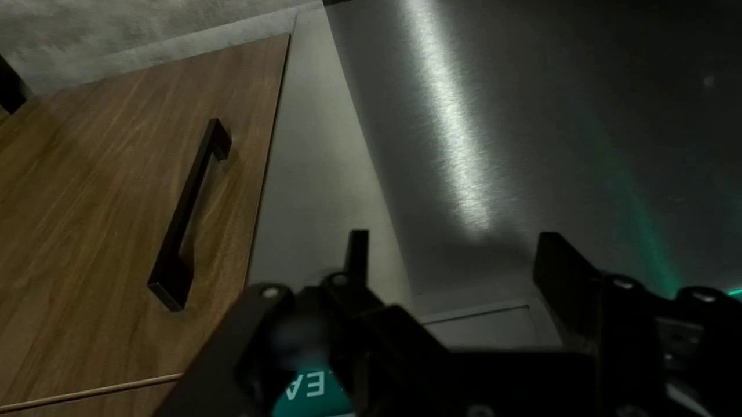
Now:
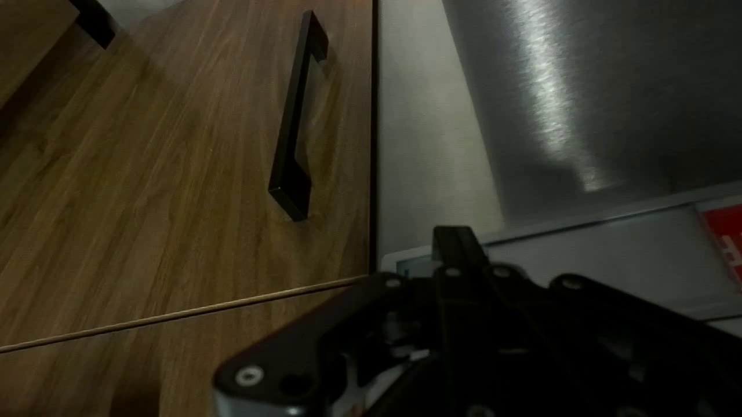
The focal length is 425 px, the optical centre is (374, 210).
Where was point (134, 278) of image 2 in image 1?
[0, 363]
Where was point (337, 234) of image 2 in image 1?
[208, 325]
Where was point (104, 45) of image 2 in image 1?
[11, 110]
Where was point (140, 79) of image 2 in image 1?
[44, 152]
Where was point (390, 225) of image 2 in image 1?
hidden
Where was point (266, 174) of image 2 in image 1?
[153, 263]
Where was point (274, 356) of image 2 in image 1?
on the gripper
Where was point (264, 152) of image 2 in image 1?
[155, 241]
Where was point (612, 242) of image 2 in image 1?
hidden
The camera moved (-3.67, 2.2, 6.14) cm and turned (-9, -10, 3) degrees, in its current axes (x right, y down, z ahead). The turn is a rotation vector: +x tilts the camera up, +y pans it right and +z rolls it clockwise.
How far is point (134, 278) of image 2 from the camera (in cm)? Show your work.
Same point in image 1: (0, 363)
Lens distortion: small
Corrected for the turn = (0, 363) rotated by (9, 10, -3) degrees = (132, 292)
Parallax in y = 292 - 278 = 14 px
Pixels from centre = 292 - 210 = 82 px
Depth = (focal length * move down - pixels from centre * move ahead) / parallax = (425 * 2.2 - 82 * 6.14) / 14 = (935 - 503.48) / 14 = 431.52 / 14 = 30.8 cm
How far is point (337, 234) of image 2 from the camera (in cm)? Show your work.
Same point in image 1: (208, 325)
Lens distortion: small
Corrected for the turn = (208, 325) rotated by (9, 10, -3) degrees = (296, 258)
Parallax in x = 296 - 337 = -41 px
Pixels from centre = 296 - 374 = -78 px
Depth = (focal length * move right - pixels from centre * move ahead) / parallax = (425 * (-3.67) - (-78) * 6.14) / (-41) = (-1559.75 - (-478.92)) / (-41) = -1080.83 / (-41) = 26.4 cm
